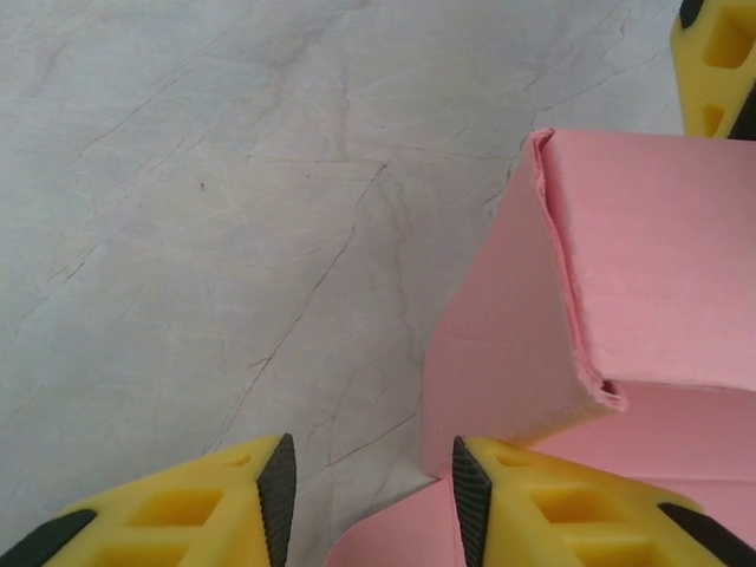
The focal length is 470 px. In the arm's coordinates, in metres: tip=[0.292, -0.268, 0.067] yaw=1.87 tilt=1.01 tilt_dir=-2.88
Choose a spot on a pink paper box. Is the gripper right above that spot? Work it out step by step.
Pink paper box: at (603, 304)
Where the gripper would land: (364, 495)
Error right in the picture ~ 0.026 m
Error up in the picture ~ 0.010 m
Picture right, in the arm's axes = (cos(yaw), sin(yaw)) = (cos(1.87), sin(1.87)) = (-0.295, 0.956)
Picture up, in the arm's axes = (-sin(yaw), cos(yaw)) = (-0.956, -0.295)
Move = error right * picture right + error up * picture up = 0.026 * (-0.295, 0.956) + 0.010 * (-0.956, -0.295) = (-0.017, 0.022) m
Target = tip + move = (0.292, -0.268) + (-0.017, 0.022) = (0.275, -0.246) m
Distance to move = sqrt((-0.017)**2 + 0.022**2) = 0.028 m
Lined up (within 0.02 m)? 0.028 >= 0.02, so no
